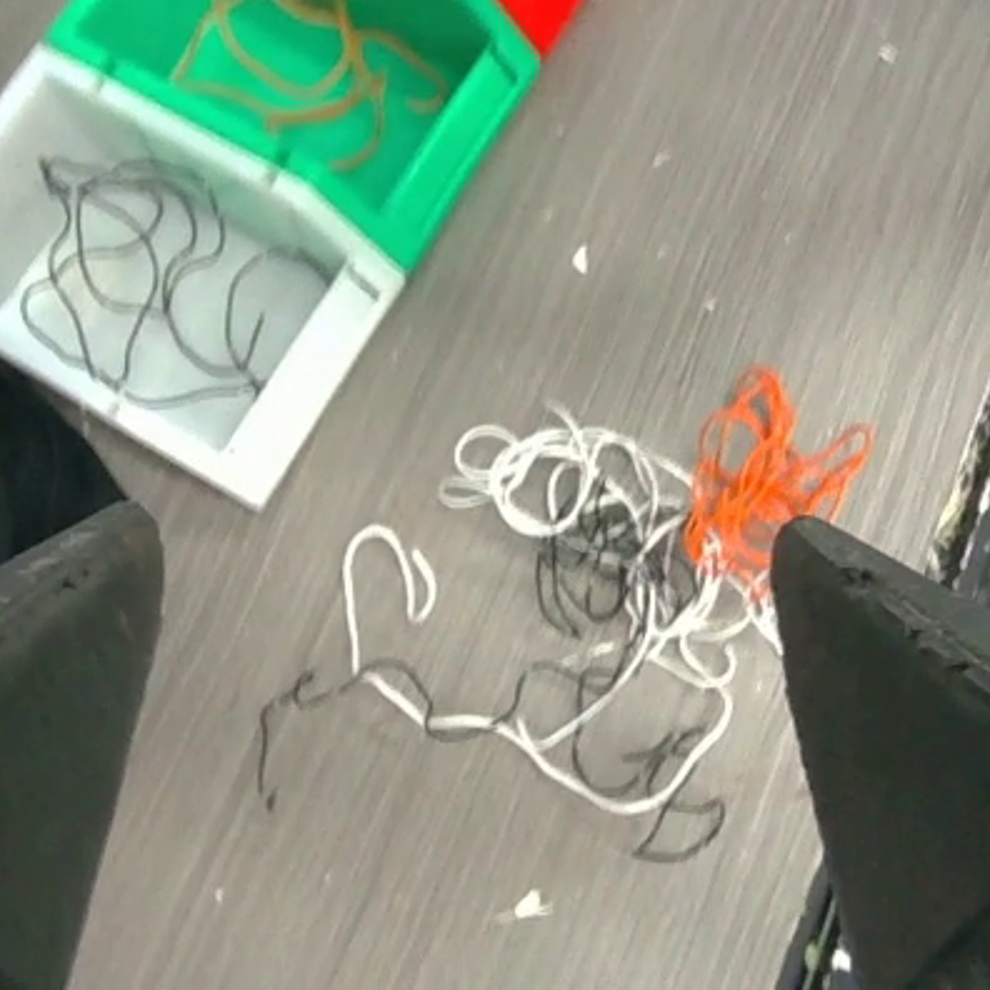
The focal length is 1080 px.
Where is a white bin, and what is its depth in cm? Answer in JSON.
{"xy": [181, 358], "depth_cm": 49.9}
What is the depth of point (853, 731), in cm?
11.6
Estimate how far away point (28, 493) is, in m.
0.463
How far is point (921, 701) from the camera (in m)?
0.098
